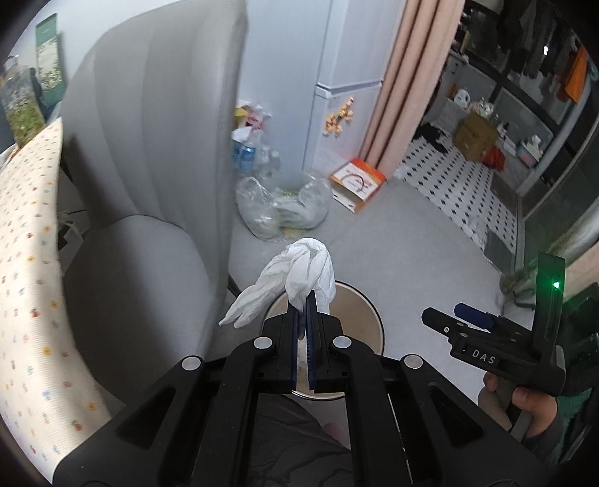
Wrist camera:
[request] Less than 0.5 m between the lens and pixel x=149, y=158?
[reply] yes
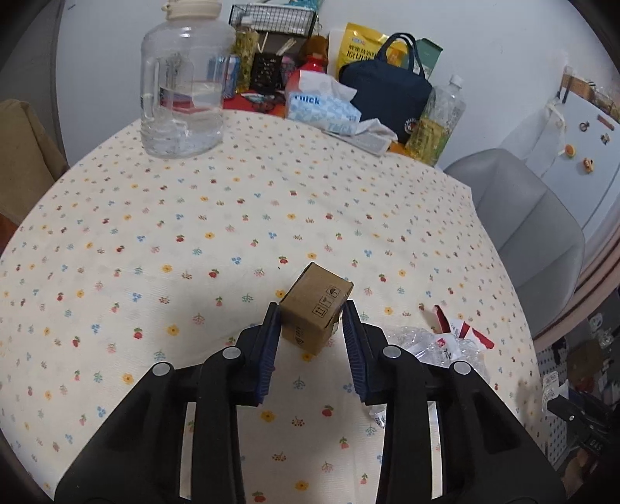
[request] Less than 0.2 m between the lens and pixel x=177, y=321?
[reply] yes
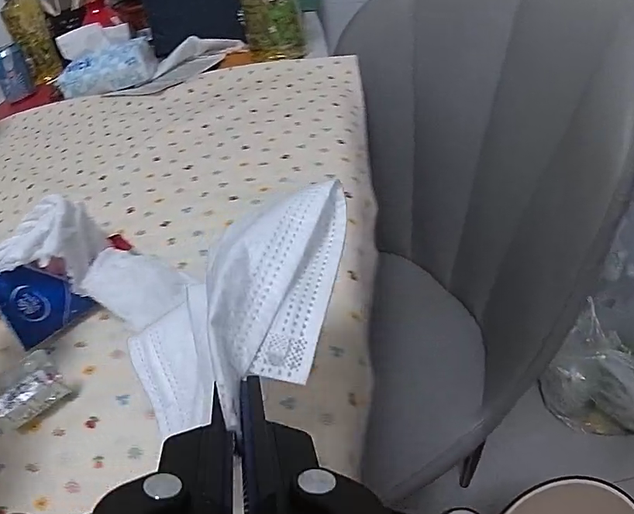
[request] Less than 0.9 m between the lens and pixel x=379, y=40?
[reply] yes
